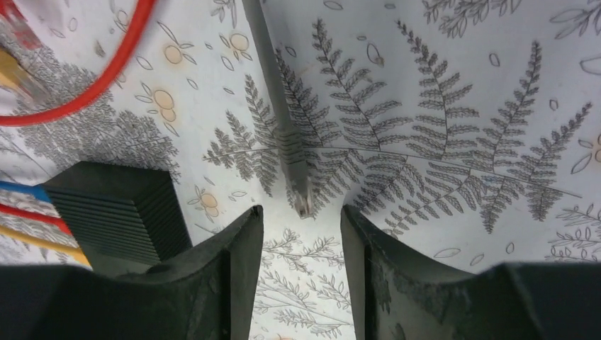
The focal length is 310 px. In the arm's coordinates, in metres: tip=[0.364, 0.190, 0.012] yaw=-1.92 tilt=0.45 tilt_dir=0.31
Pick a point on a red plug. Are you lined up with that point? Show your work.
Red plug: pixel (32, 44)
Where the gripper would land: (302, 209)
Offset right in the picture ≈ -0.144 m
Offset up in the picture ≈ 0.072 m
Picture right, in the arm's axes = (cos(yaw), sin(yaw)) = (cos(-1.92), sin(-1.92)) = (-0.342, -0.940)
Picture up, in the arm's axes = (-sin(yaw), cos(yaw)) = (0.940, -0.342)
Move = offset right · picture right + offset up · picture up = -0.144 · (-0.342, -0.940) + 0.072 · (0.940, -0.342) = (0.117, 0.111) m
Goal = tip + move = (0.364, 0.190) + (0.117, 0.111) = (0.481, 0.301) m
Length of the move = √(0.117² + 0.111²) = 0.161 m
Lined up (within 0.02 m)? 0.161 ≥ 0.02, so no
